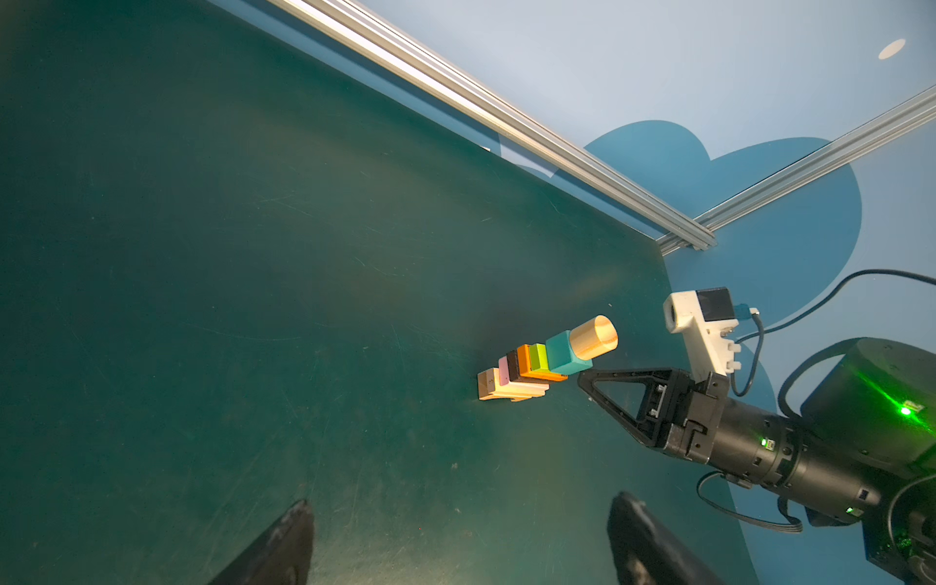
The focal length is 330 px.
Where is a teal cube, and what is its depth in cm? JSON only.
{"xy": [567, 364], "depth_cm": 30.5}
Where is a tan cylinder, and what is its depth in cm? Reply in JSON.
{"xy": [593, 338], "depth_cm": 28.0}
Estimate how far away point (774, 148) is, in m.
0.610
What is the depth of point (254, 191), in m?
0.317
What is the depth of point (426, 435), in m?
0.339
